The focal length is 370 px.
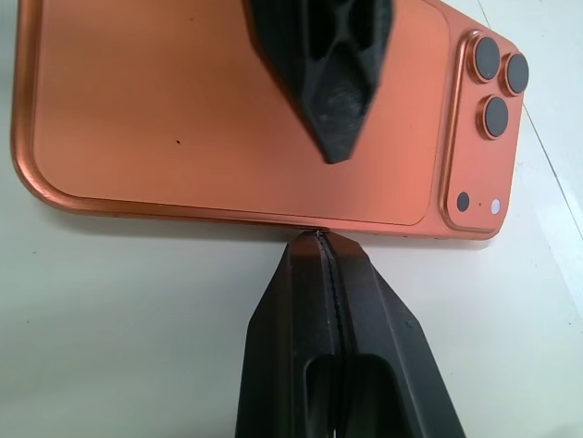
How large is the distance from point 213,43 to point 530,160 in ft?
0.587

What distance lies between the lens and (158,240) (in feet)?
0.293

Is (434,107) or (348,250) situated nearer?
(348,250)

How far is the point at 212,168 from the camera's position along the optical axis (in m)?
0.081

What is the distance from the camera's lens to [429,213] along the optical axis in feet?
0.391

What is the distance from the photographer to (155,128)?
77 mm

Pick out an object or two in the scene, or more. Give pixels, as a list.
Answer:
- phone (224, 108)

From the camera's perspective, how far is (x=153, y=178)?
0.076m

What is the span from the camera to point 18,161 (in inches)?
2.65

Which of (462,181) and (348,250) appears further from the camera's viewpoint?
(462,181)

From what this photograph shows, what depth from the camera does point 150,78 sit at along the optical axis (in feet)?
0.251

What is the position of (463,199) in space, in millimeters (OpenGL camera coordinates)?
(59, 7, -126)

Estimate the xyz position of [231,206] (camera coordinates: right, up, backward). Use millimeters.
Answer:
(-14, 3, -83)

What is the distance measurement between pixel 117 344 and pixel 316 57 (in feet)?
0.244

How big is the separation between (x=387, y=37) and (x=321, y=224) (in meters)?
0.045

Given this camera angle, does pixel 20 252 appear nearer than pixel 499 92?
Yes

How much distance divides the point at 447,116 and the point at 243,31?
0.077 meters

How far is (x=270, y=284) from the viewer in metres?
0.073
